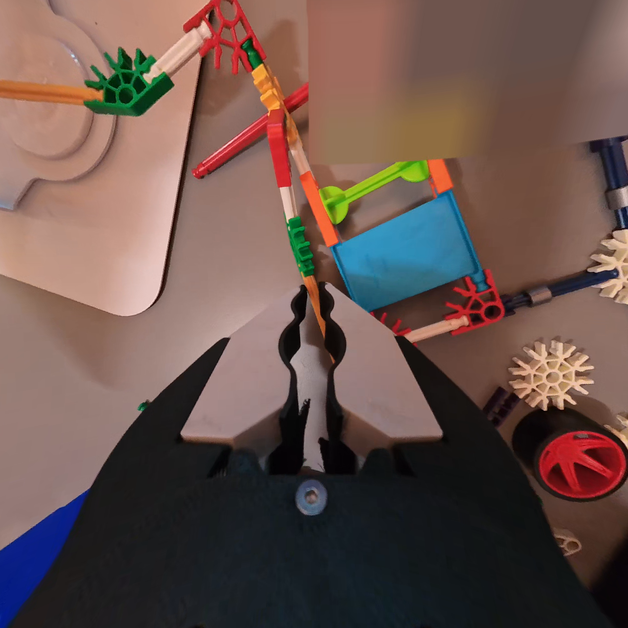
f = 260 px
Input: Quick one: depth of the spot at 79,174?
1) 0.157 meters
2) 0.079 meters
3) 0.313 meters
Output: 1) 0.157 meters
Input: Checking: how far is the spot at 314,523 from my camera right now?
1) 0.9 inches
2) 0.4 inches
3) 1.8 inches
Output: 3) 1.8 inches
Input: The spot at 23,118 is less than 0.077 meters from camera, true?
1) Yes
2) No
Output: 2) No
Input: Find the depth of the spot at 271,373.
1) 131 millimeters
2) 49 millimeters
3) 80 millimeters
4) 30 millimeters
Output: 3) 80 millimeters
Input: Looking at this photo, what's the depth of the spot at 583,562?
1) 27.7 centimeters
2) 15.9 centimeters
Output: 2) 15.9 centimeters
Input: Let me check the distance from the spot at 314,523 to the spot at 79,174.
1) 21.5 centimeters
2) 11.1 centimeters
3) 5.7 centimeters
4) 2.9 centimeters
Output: 1) 21.5 centimeters
